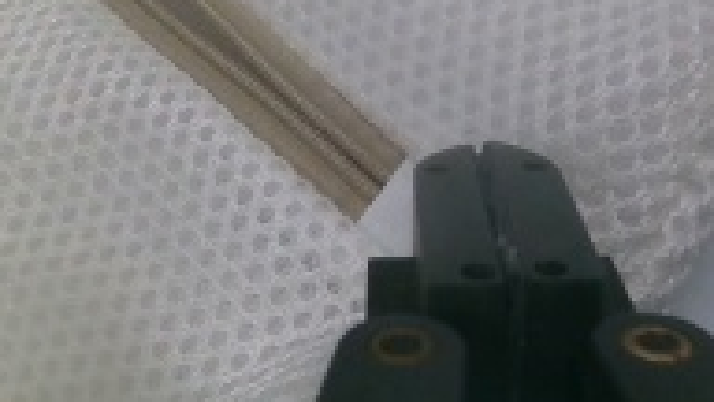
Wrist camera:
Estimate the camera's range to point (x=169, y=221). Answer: Around 10.2 centimetres.
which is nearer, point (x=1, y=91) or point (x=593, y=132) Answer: Going with point (x=593, y=132).
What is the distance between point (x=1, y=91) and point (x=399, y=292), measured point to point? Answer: They're about 7.6 centimetres apart.
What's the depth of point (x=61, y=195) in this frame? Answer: I'd estimate 10.7 centimetres.
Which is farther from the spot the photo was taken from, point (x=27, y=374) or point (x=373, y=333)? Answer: Point (x=27, y=374) is the farther one.
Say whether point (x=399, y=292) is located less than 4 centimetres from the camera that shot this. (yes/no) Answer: no
